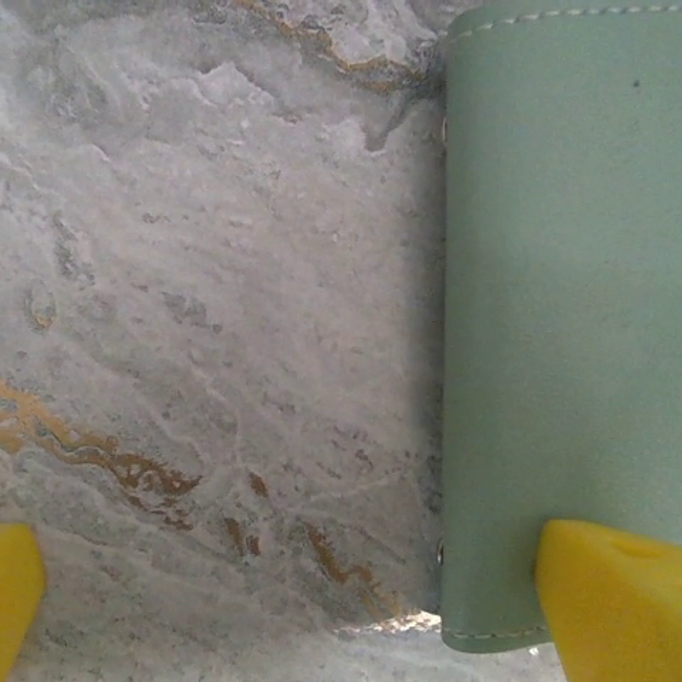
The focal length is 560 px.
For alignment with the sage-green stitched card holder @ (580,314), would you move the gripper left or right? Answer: Right
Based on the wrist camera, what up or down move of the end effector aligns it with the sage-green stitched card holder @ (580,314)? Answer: Up 3.8 centimetres
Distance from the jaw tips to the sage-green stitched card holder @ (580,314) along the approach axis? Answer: Approx. 1.2 centimetres
